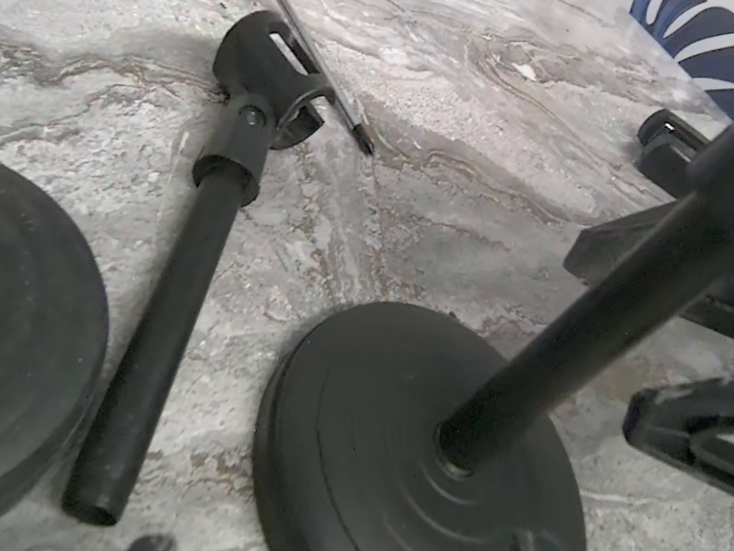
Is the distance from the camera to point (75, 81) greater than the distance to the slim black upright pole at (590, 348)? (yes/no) yes
